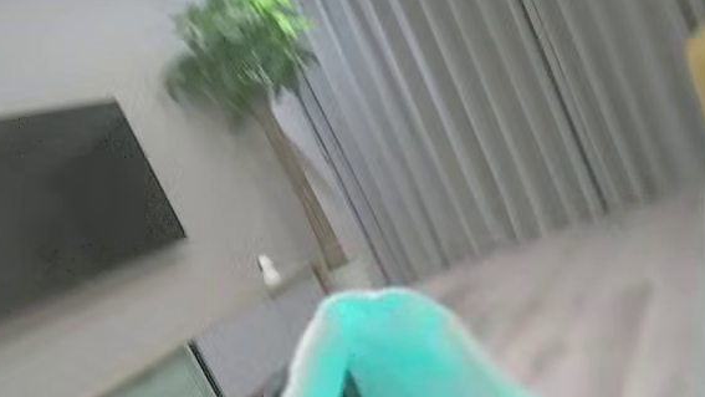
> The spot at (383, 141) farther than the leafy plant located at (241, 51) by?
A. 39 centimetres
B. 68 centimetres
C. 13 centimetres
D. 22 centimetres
B. 68 centimetres
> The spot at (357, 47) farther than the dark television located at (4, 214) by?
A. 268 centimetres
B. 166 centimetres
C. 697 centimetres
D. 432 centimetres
B. 166 centimetres
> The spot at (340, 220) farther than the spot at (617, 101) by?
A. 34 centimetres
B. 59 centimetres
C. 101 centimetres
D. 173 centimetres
B. 59 centimetres
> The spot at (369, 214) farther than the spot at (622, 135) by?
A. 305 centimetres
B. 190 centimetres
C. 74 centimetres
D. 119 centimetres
C. 74 centimetres
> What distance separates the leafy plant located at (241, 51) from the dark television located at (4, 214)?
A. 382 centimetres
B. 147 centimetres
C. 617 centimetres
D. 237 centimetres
B. 147 centimetres
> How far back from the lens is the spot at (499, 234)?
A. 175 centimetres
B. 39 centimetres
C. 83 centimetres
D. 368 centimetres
D. 368 centimetres
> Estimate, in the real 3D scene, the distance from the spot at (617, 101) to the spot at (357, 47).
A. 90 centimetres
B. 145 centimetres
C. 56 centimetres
B. 145 centimetres
